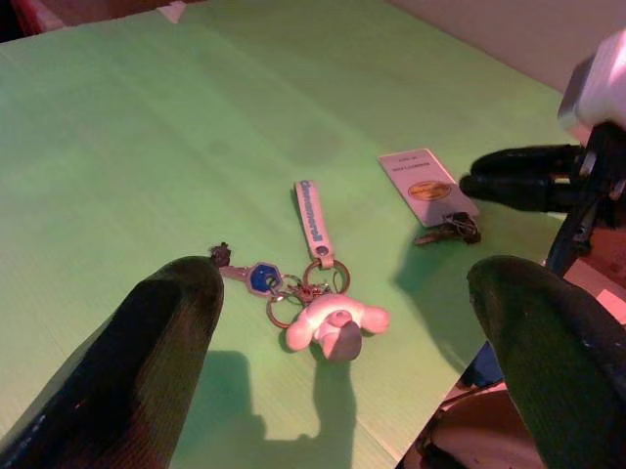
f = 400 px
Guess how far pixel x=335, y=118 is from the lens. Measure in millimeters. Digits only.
367
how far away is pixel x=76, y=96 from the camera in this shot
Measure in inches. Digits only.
13.0
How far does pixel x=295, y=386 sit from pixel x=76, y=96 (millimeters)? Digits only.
301
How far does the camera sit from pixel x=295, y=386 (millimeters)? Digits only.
213
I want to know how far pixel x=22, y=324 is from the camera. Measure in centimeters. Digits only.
21.1
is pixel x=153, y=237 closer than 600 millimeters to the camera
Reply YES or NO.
YES
